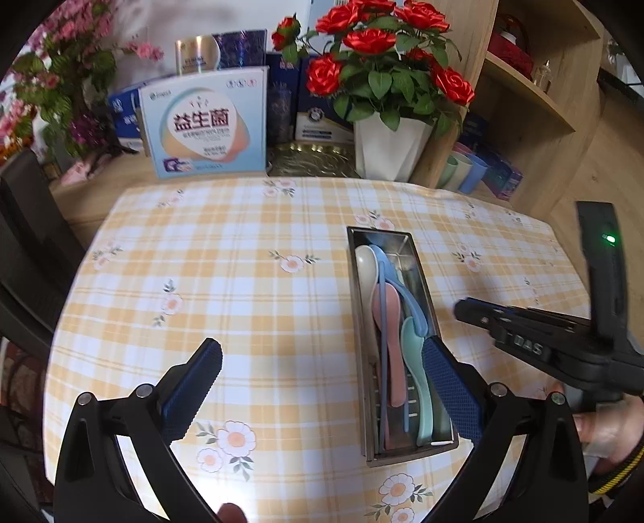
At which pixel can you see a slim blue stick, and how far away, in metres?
(384,342), 0.255 metres

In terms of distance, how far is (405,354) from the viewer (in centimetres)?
24.8

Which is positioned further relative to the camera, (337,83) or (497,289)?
(497,289)

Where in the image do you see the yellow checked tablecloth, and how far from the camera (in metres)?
[242, 282], 0.304 metres

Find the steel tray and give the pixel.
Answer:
[356, 322]

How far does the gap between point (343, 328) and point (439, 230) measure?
0.280m

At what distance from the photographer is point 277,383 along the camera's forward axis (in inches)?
9.19

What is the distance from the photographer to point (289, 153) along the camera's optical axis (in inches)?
23.00

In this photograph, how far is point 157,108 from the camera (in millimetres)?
344

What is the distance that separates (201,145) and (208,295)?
0.353 metres

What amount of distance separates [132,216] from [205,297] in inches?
10.07

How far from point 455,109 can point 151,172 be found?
0.700 m

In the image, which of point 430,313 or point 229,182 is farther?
point 229,182

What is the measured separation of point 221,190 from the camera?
1.377 ft

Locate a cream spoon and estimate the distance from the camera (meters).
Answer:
(366, 266), 0.313 meters

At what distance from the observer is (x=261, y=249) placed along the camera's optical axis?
1.121 feet

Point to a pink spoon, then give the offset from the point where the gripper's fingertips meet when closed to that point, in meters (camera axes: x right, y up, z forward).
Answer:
(393, 322), offset (0.084, -0.028, 0.142)

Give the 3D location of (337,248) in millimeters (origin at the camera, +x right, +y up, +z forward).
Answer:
(25, 28, 361)

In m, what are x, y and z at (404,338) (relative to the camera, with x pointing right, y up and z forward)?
(0.092, -0.079, 0.255)

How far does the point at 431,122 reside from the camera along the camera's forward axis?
33.1cm

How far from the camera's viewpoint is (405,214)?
1.440ft

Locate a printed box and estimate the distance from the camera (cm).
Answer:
[205, 125], 40.6 cm
